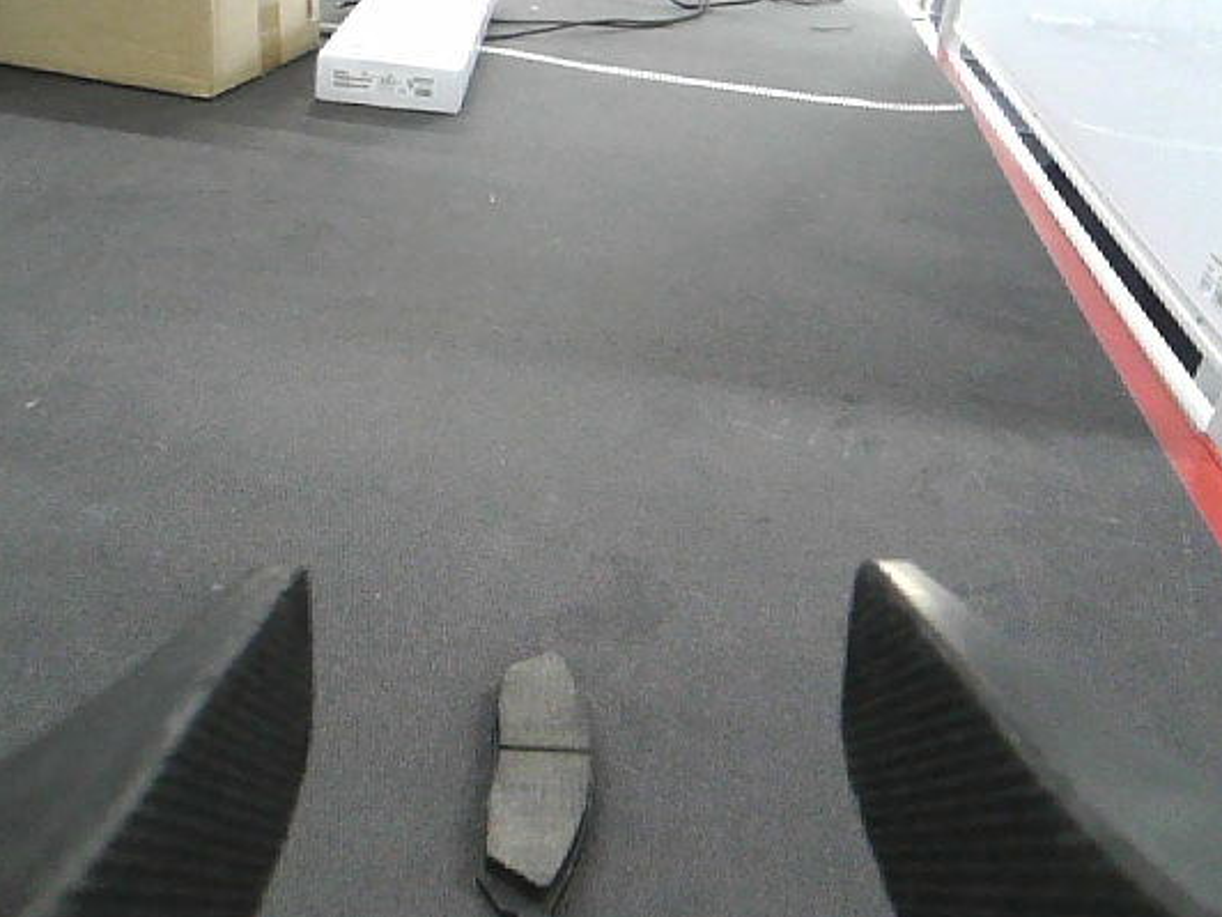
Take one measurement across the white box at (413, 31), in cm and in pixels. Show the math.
True size ~ 14.4 cm
Endpoints: (342, 24), (481, 39)
Size in the image = sqrt((481 - 342)**2 + (39 - 24)**2) = 140 px
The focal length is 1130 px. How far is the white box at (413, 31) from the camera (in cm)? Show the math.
Depth = focal length * true size / size in the image = 1130 * 14.4 / 140 = 116.2 cm
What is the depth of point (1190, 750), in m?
0.451
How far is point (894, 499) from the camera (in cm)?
58.8
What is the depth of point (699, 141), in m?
1.121
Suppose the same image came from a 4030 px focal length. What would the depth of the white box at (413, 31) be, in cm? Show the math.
Depth = focal length * true size / size in the image = 4030 * 14.4 / 140 = 414.5 cm
